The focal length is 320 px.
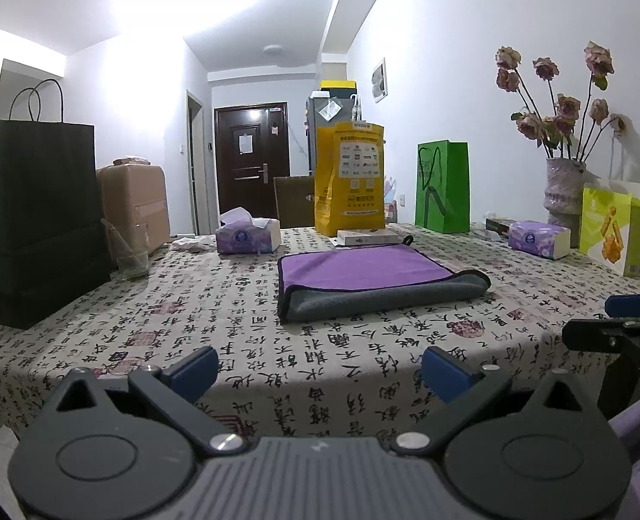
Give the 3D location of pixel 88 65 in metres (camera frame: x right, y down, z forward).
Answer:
(-2.520, -2.154, 2.297)

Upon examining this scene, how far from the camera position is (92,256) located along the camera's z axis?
500mm

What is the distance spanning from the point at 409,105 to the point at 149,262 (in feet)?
6.346

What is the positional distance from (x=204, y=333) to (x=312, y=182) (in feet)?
4.284

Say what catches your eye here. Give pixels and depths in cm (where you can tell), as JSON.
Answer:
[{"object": "green bag", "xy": [442, 186], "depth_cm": 85.3}, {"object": "glass", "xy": [130, 251]}, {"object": "patterned tablecloth", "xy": [236, 327], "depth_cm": 36.2}, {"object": "flat white box", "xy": [367, 237], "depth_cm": 74.4}, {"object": "grey underside", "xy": [369, 301], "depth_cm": 38.8}, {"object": "yellow bag", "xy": [350, 183], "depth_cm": 81.7}]

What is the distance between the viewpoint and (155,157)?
269.3 cm

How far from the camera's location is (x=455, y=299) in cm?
40.6

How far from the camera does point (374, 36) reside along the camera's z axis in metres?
2.374

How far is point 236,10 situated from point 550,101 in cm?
311.5

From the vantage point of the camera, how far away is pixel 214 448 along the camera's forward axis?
2.15 inches

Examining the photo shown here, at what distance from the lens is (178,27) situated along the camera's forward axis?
8.429 feet

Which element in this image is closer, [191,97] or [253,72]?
[191,97]

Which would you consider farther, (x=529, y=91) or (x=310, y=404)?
(x=529, y=91)

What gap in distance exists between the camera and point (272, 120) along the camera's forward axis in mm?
4755

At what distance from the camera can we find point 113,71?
2391 millimetres

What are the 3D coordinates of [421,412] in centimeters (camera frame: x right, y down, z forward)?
(10.1, 15.1, 28.1)

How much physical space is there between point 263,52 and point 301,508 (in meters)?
4.766

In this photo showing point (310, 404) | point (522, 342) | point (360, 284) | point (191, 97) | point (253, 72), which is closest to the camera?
point (310, 404)
